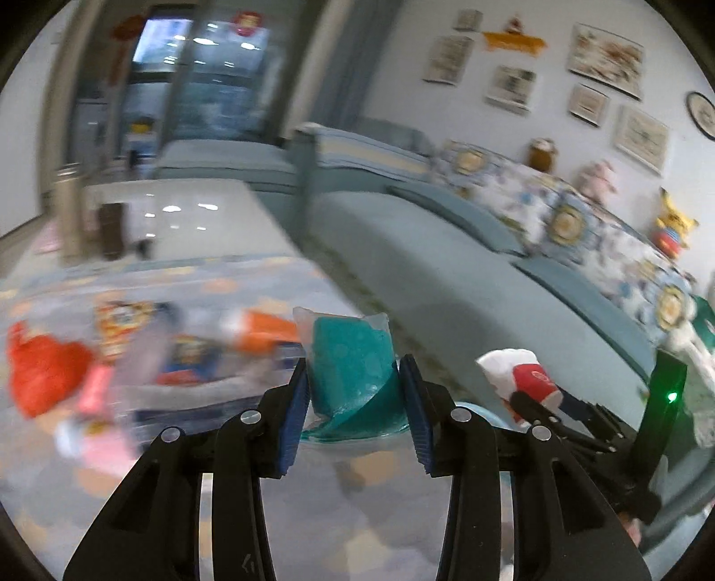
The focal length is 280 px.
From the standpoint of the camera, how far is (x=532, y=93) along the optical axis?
3.175 ft

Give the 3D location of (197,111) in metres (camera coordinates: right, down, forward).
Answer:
(-1.313, -1.516, 1.579)

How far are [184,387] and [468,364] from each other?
58.3 cm

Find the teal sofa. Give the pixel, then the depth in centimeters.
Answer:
(469, 286), 64.0 centimeters

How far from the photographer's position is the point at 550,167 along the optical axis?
1.011 metres

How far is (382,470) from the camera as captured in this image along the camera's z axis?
0.764ft

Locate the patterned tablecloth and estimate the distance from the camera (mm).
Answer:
(313, 505), 186 mm

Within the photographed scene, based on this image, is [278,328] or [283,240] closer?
[278,328]

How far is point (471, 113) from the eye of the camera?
4.366ft

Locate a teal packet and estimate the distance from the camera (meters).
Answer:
(351, 380), 0.101 meters

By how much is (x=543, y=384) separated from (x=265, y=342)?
0.888 feet

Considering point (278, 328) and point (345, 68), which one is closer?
point (278, 328)

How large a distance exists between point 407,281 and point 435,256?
0.346 feet

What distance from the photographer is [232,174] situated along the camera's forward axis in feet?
3.268

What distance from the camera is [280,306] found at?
1.315ft

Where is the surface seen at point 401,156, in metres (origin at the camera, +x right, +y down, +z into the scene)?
(0.213, -0.698, 1.229)

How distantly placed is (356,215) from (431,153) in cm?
110.6

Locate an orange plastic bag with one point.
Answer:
(45, 376)

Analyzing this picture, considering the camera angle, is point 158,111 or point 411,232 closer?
point 411,232

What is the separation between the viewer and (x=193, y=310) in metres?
0.331

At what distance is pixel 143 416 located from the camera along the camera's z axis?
0.124 meters
